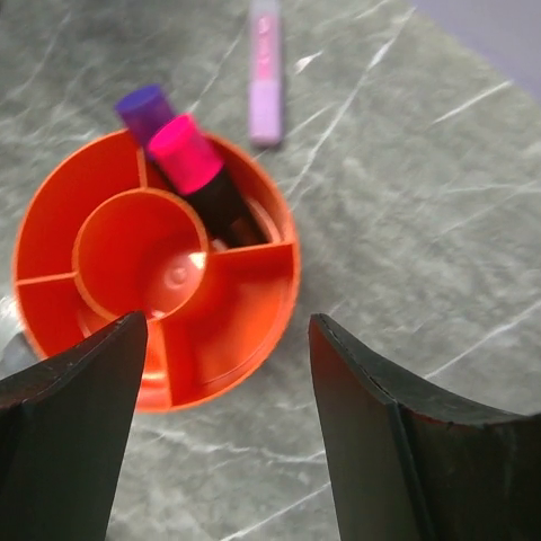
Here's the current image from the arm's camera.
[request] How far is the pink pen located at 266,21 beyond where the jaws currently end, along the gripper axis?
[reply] 27.3 cm.
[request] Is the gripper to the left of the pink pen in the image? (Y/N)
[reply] Y.
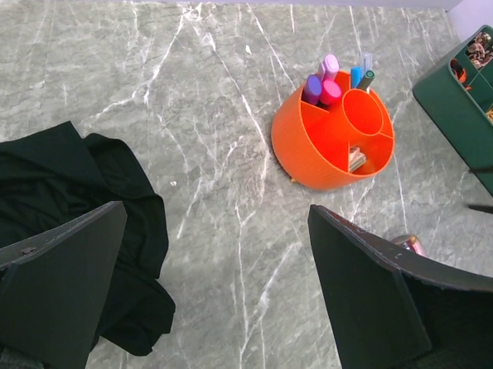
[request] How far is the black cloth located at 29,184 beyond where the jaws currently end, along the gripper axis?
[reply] 11.0 cm.
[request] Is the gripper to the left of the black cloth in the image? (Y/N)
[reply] N.
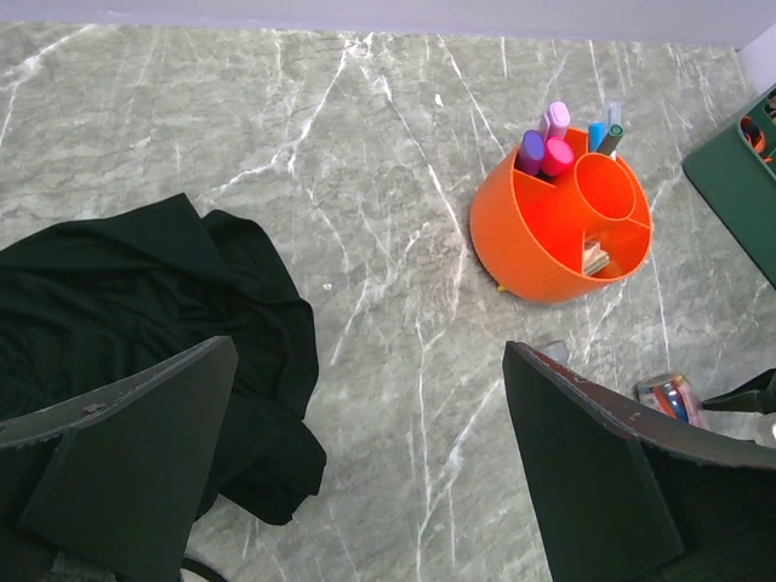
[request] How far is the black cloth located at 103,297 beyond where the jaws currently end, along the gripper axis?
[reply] 11.7 cm.
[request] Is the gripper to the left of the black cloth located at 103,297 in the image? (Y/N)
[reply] N.
